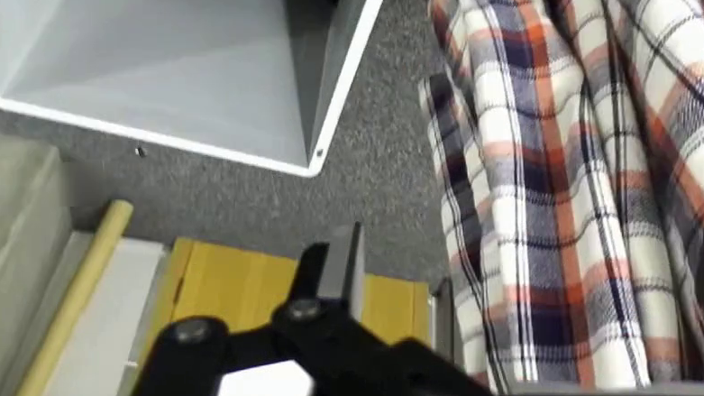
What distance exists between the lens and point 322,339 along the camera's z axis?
11.1 centimetres

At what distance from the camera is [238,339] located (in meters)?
0.118

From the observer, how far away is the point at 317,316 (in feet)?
0.384

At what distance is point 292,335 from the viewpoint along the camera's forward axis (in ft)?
0.368

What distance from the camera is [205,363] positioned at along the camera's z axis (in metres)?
0.105

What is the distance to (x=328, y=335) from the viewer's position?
0.112 meters

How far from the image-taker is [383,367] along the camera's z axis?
0.316 ft
